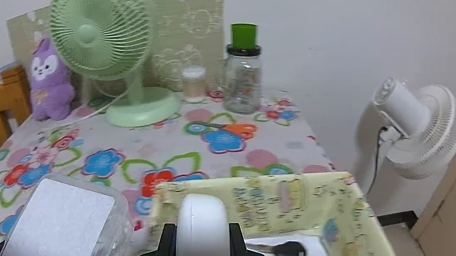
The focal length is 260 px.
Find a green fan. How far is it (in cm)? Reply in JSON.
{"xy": [101, 25], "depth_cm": 35.9}
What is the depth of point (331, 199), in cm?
25.6
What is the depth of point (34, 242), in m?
0.105
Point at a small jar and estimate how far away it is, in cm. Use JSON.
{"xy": [194, 86], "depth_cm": 58.1}
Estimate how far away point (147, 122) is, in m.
0.528
